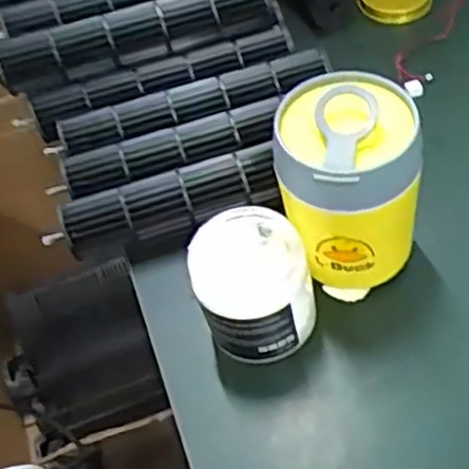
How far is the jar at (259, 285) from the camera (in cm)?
47.1
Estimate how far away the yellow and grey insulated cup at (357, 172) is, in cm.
47.6
